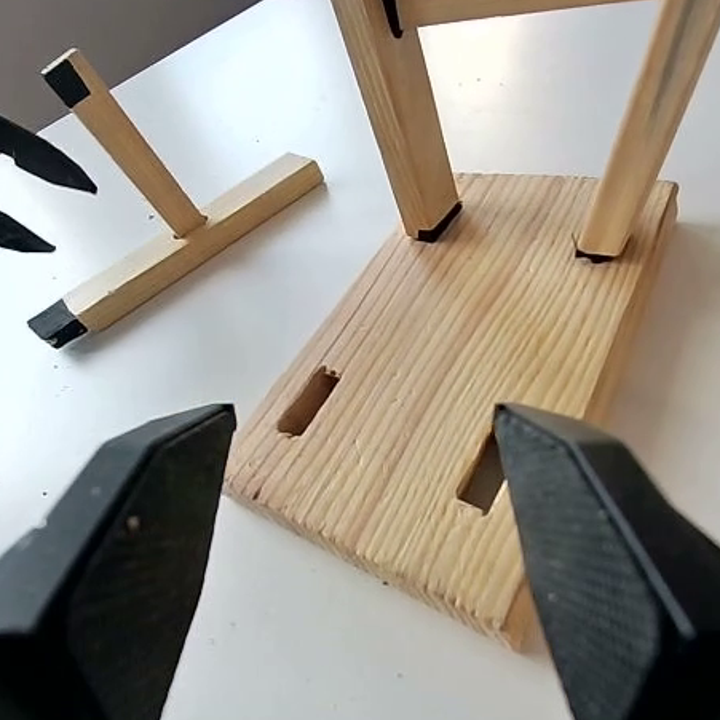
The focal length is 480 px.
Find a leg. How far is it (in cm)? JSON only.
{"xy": [696, 0], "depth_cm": 14.1}
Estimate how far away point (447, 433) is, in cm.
18.3
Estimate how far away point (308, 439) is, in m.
0.200
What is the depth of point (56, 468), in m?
0.262
